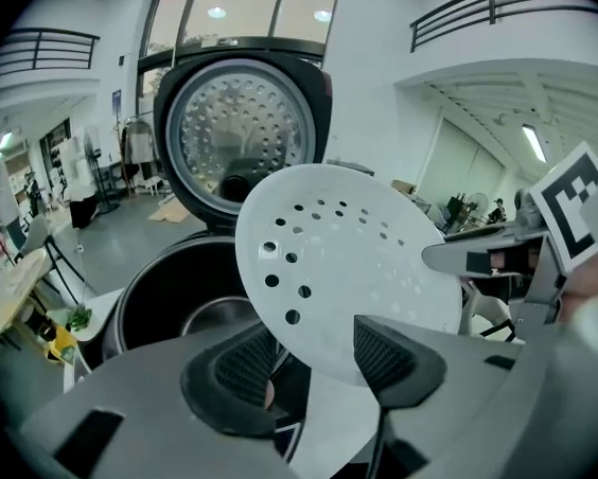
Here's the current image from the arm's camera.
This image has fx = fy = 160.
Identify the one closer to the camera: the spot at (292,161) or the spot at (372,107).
spot at (292,161)
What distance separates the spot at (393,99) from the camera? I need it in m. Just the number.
1.84
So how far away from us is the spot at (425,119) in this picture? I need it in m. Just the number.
1.96
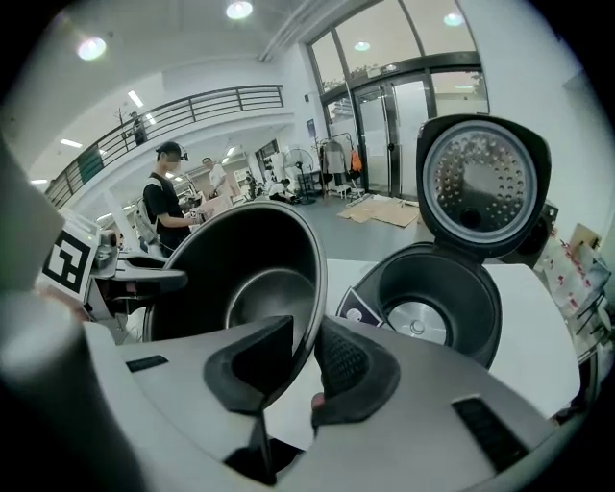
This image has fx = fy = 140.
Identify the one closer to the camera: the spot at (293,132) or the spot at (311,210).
spot at (311,210)
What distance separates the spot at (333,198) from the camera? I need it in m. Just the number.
3.60
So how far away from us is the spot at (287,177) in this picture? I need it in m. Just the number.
4.49
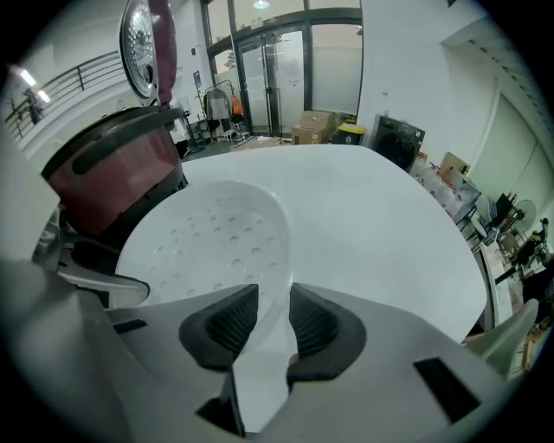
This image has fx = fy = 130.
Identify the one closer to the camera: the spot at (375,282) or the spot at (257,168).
spot at (375,282)
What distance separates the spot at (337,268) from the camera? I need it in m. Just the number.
0.14
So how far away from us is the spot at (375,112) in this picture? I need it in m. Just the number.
1.41
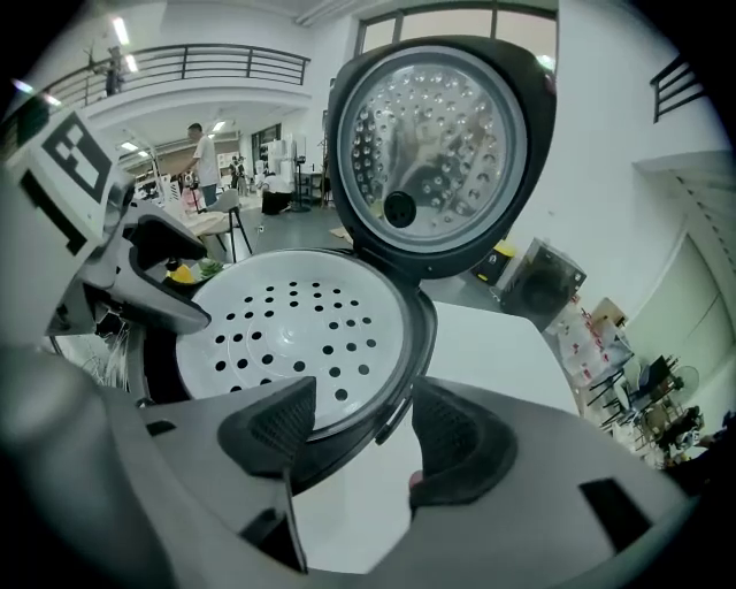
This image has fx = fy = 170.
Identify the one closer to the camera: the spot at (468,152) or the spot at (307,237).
spot at (468,152)
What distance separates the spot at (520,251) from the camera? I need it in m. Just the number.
1.81
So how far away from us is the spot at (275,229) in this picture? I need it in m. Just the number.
2.52
